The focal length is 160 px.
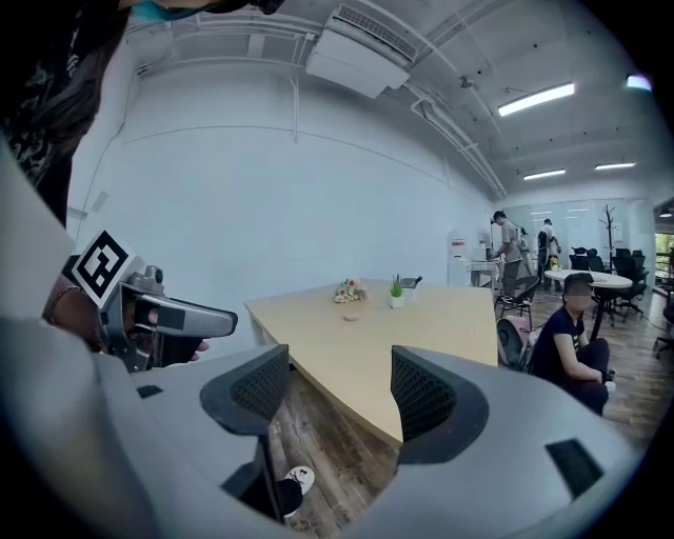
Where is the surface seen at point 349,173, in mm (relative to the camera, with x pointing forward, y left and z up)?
(1448, -131, 953)

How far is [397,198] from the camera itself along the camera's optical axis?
1758mm

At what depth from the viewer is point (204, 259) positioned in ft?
3.08

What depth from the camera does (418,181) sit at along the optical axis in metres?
1.97

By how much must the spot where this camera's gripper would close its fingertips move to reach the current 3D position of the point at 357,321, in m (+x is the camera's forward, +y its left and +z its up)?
(0.408, -0.079, -0.126)

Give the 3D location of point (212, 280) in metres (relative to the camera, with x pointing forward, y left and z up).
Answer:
(0.968, 0.886, -0.088)

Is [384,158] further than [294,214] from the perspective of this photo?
Yes

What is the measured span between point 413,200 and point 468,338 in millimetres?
2042

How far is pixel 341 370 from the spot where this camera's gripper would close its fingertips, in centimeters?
22.8

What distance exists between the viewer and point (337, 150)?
138.3 centimetres

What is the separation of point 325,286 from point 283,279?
33.7 centimetres

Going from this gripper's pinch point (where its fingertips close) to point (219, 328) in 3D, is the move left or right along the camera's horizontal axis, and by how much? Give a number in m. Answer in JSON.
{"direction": "left", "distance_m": 0.117}

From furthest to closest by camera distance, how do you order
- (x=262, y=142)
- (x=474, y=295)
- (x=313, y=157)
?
(x=313, y=157) > (x=262, y=142) > (x=474, y=295)

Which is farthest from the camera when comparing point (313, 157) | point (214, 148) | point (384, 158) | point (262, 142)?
point (384, 158)

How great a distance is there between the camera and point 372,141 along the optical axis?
1.58 meters

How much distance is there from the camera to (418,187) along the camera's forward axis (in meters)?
1.97

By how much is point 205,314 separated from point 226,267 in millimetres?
1095

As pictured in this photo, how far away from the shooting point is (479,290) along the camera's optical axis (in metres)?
0.70

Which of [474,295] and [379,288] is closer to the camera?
[474,295]

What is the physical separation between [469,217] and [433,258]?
75.39 inches

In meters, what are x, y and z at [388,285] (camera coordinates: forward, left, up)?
(1.052, -0.356, -0.120)

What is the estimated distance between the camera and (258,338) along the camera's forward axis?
2.643ft

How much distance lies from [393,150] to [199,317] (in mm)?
2450

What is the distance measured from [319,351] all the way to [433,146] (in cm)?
358.9

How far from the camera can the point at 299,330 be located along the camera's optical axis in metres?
0.47

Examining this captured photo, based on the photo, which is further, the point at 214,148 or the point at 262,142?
the point at 262,142

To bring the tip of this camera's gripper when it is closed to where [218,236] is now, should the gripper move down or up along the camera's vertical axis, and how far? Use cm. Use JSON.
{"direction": "up", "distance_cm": 28.3}
